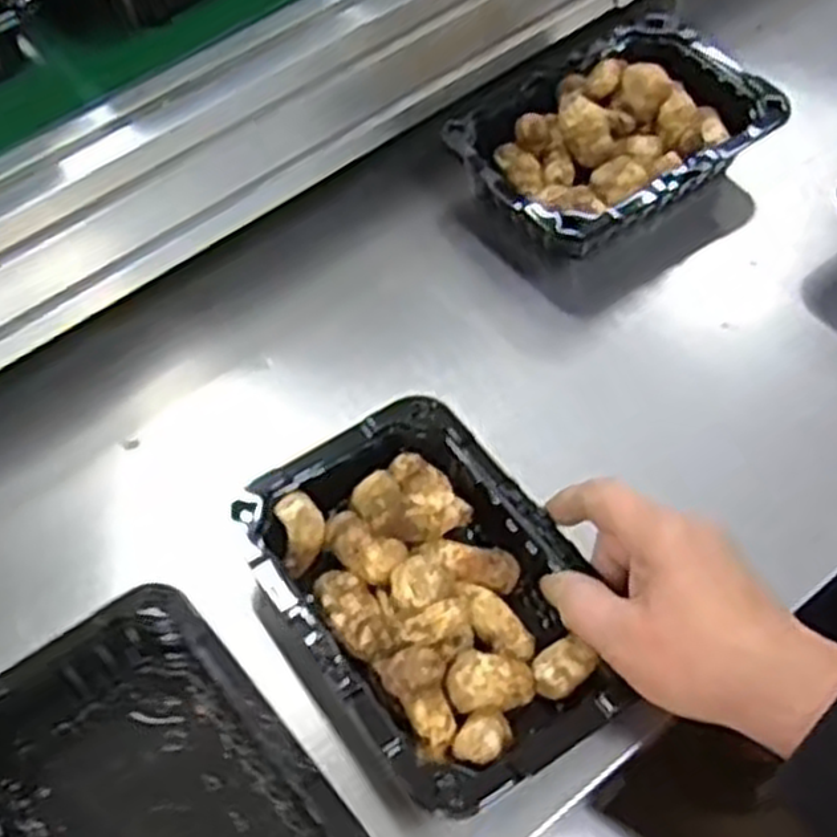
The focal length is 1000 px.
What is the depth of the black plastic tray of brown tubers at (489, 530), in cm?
46.2
